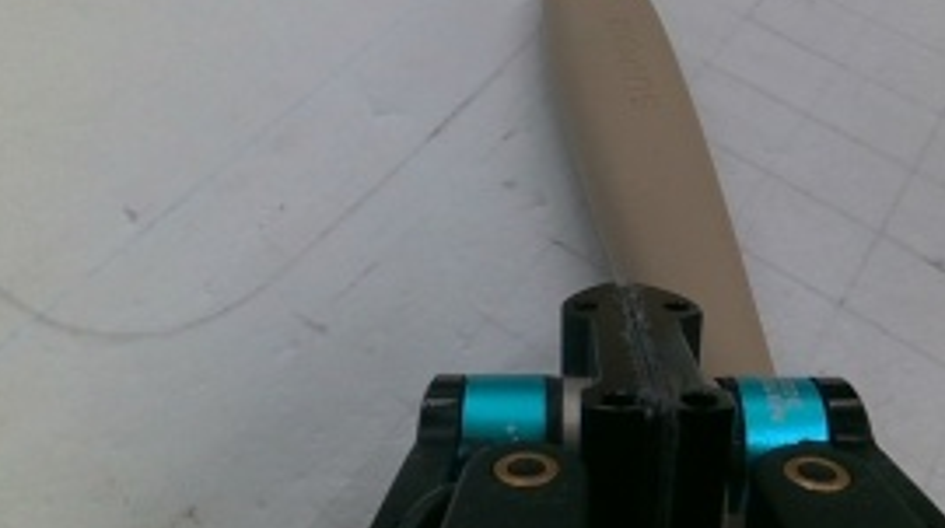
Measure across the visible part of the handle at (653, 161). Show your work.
Real span ≈ 2.0 cm
Endpoints: (583, 185), (706, 144)
Span in pixels = √((706 - 583)² + (185 - 144)²) = 130 px
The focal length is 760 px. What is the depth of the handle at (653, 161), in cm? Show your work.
Depth = focal length × real span / span in pixels = 760 × 2.0 / 130 = 11.7 cm
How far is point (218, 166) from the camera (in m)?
0.137
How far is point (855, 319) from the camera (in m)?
0.133
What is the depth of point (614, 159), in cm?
11.3
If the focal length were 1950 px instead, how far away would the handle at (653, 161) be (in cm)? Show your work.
Depth = focal length × real span / span in pixels = 1950 × 2.0 / 130 = 30.0 cm
